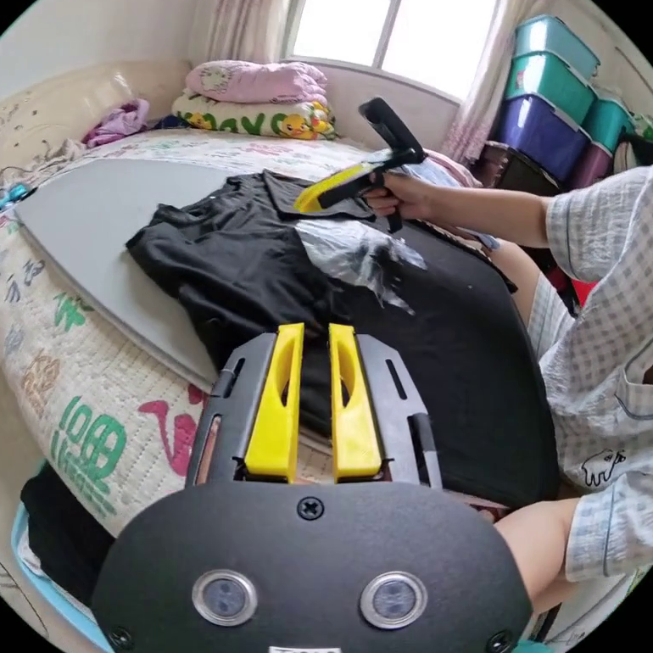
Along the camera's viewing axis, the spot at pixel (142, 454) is 134 millimetres out.
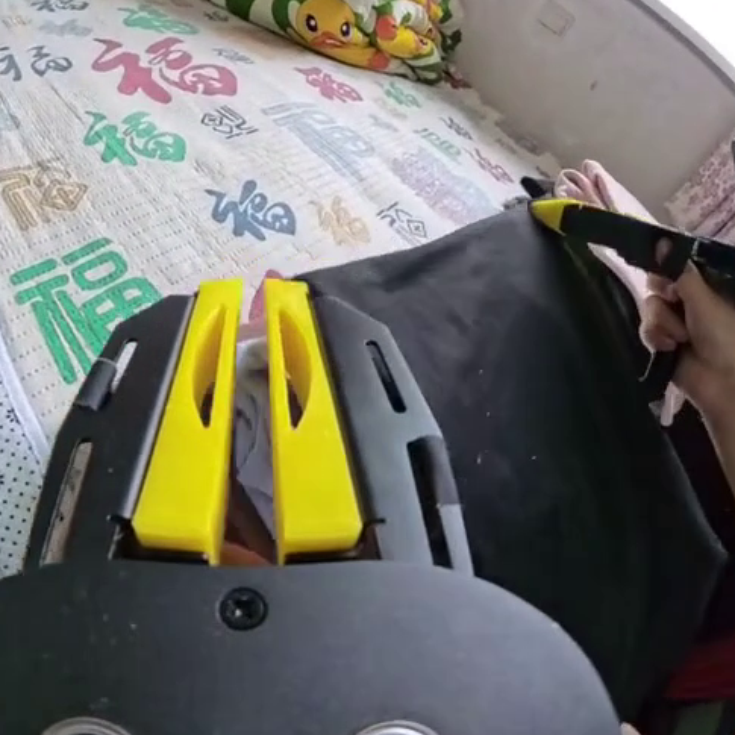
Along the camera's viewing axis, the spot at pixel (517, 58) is 981 millimetres out.
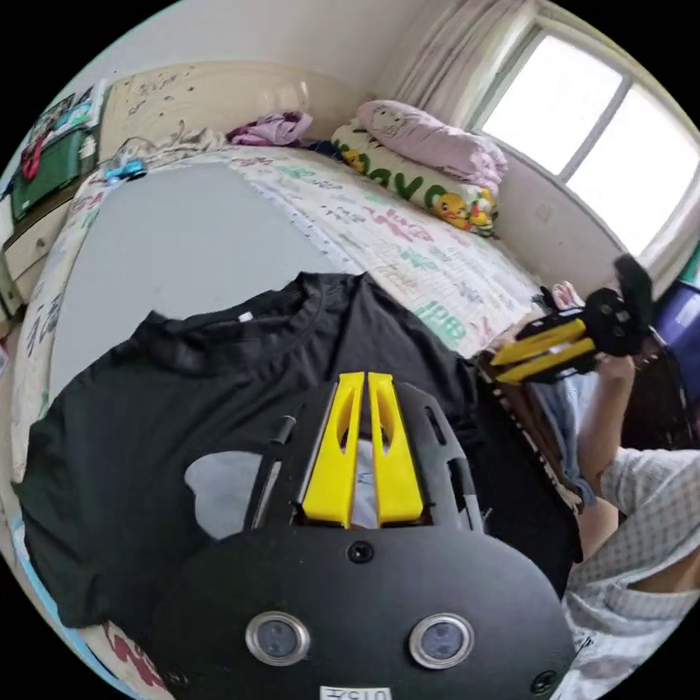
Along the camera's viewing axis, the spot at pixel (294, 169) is 737 millimetres out.
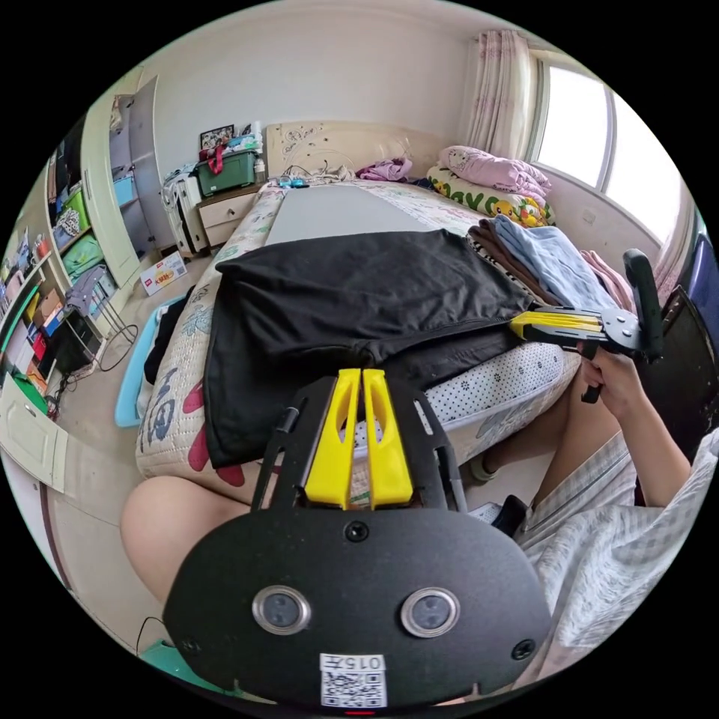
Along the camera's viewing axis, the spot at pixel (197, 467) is 141 millimetres out.
